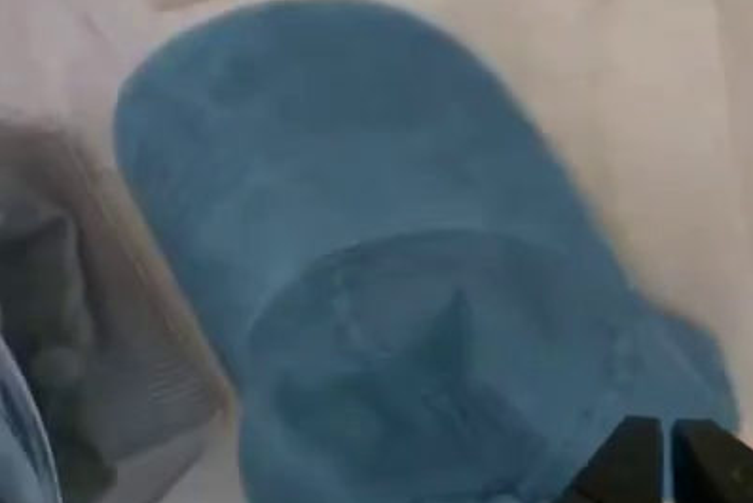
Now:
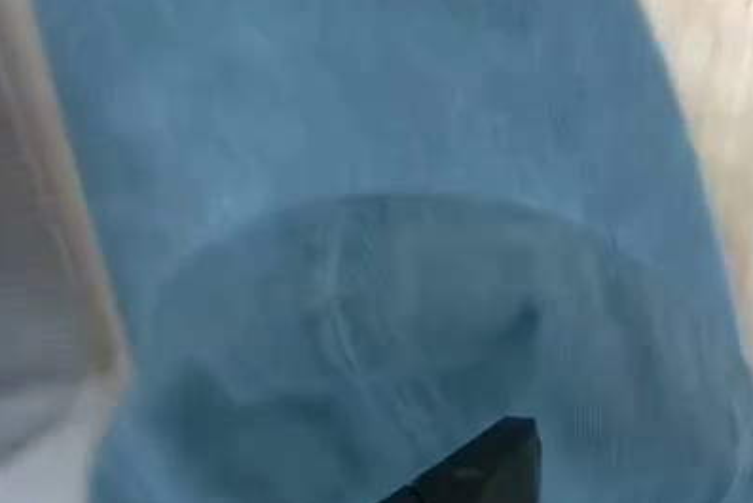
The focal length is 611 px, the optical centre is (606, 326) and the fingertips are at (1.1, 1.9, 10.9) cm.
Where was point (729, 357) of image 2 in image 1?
[610, 292]
